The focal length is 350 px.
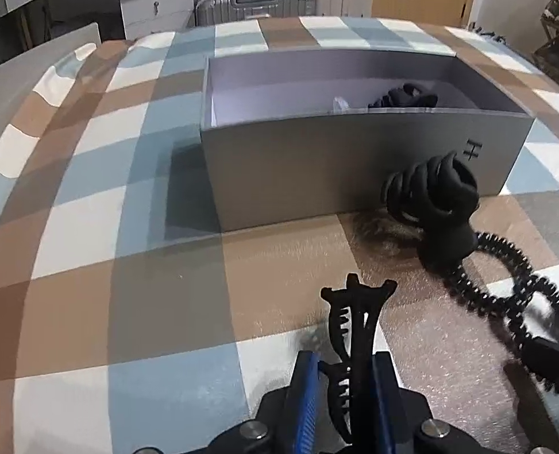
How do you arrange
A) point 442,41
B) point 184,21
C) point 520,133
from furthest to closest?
point 184,21, point 442,41, point 520,133

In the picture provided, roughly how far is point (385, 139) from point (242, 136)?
2.63 inches

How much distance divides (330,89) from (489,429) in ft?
0.75

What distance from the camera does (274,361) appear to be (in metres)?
0.14

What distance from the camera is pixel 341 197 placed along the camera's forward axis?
18.5 cm

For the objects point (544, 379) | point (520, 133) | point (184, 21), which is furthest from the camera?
point (184, 21)

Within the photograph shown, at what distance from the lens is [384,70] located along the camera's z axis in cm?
23.1

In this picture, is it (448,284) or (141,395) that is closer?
(141,395)

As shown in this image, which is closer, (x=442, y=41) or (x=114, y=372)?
(x=114, y=372)

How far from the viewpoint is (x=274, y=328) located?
15.0 cm

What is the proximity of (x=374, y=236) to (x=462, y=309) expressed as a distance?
0.06m

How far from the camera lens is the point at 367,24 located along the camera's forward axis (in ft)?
1.57

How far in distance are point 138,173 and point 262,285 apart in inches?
5.18

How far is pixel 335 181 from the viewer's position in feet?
0.58

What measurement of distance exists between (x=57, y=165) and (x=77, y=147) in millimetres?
25

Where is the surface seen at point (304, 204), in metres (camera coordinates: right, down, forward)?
(0.013, -0.012, 0.185)

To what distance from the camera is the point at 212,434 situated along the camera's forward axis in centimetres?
12.0

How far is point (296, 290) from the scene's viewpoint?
163mm

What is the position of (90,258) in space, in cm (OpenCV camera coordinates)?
(-11.1, 1.4, 18.5)

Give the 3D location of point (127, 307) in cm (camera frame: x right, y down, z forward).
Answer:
(-7.7, 3.7, 16.1)

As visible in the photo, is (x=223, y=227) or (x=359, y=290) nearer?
(x=359, y=290)

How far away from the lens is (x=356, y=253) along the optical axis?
176 mm

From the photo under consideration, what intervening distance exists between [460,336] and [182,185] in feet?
0.59
